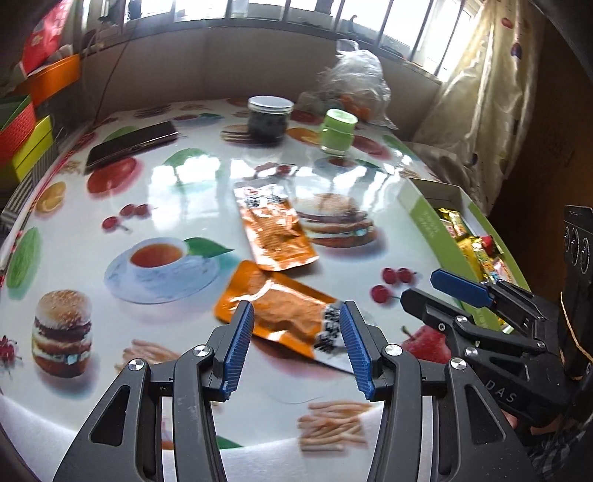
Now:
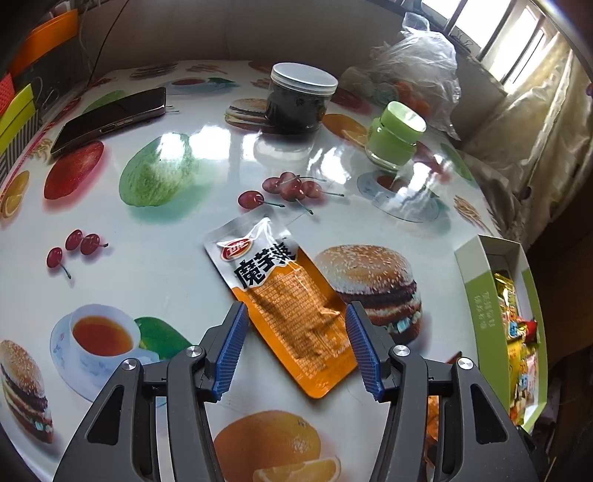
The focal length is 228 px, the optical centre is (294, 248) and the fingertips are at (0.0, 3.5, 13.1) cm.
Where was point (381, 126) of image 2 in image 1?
[326, 127]
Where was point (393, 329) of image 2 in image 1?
[353, 234]
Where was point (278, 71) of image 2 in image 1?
[253, 102]
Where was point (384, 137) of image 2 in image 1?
[329, 133]
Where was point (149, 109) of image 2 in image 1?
[167, 134]
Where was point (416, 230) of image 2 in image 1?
[361, 185]
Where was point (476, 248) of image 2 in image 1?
[409, 188]
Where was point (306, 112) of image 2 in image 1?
[275, 128]
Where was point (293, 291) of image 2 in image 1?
[281, 213]
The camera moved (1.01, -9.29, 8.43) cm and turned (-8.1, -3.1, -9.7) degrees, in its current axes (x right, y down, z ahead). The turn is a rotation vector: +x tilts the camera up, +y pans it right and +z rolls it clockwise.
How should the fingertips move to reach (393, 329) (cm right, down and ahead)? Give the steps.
Same point in image 1: (353, 234)
Lens distortion: too large to triangulate
Depth: about 14.4 cm
Right of the camera: about 7.0 cm
Down from the camera: about 5.7 cm
From the fingertips = (right, down, depth) - fingertips = (7.0, 5.7, 14.4) - (0.0, 3.5, 13.1) = (7.0, 2.2, 1.3) cm
If I closed now, would that point be between the fingertips? no
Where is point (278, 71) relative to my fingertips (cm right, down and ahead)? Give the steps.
Same point in image 1: (253, 102)
Lens distortion: too large to triangulate
Depth: about 17.2 cm
Right of the camera: about -1.6 cm
Down from the camera: about -17.3 cm
From the fingertips = (right, down, depth) - fingertips = (-1.6, -17.3, 17.2) - (0.0, 3.5, 13.1) = (-1.6, -20.8, 4.1) cm
If I closed now, would that point be between the fingertips? no
